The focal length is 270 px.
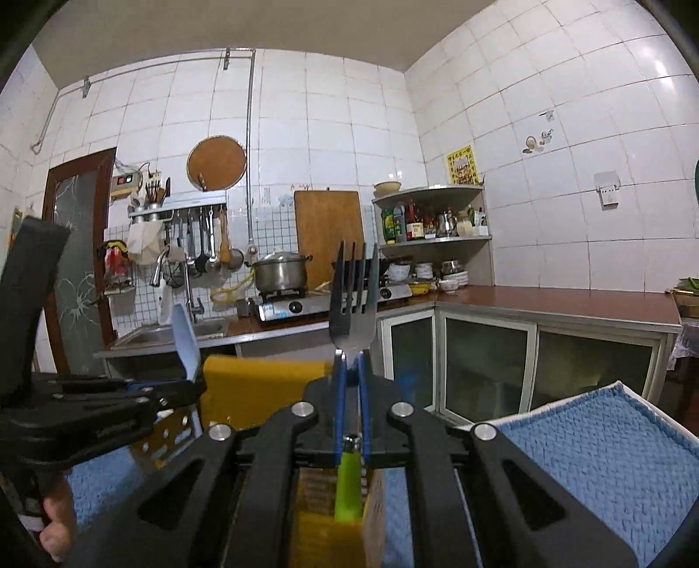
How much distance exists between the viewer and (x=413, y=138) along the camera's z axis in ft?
6.305

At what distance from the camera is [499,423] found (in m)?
0.281

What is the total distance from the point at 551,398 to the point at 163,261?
67.40 inches

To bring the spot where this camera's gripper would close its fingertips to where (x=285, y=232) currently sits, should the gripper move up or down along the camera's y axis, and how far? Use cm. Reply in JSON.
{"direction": "up", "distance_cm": 35.9}

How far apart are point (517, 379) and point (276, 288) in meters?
1.075

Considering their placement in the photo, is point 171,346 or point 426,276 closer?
point 171,346

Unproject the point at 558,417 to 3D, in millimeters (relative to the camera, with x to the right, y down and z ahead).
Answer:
(278, 173, 245)

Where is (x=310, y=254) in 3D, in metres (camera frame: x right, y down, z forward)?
(-0.234, -0.195, 1.569)

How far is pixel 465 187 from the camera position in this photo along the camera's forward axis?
1449mm

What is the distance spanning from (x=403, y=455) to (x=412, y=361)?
1235mm

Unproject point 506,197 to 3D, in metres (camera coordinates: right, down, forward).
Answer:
(0.940, -0.539, 1.352)

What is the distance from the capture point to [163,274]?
47.21 inches

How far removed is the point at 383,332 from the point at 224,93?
1.782 m

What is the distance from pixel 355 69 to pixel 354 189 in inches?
45.65

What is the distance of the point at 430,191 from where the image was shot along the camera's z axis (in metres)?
1.507

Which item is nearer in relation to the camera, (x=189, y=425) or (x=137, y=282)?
(x=189, y=425)

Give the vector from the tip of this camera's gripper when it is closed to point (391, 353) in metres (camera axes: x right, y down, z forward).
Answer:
(0.184, 0.259, 1.041)

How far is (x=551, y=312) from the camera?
27.94 inches

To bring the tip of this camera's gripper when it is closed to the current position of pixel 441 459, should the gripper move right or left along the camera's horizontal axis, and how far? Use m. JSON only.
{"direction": "right", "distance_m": 0.022}

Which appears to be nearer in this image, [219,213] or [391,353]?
[391,353]

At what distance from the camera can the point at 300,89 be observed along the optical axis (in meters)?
1.519

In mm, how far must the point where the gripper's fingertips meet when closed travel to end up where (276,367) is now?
59

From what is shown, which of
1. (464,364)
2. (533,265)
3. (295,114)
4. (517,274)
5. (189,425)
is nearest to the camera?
(189,425)

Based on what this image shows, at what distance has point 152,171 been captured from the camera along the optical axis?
116.4 centimetres

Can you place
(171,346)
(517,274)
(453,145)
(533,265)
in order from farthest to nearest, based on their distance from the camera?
1. (453,145)
2. (517,274)
3. (533,265)
4. (171,346)

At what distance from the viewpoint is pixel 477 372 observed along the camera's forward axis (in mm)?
1081

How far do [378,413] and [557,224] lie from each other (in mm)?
1519
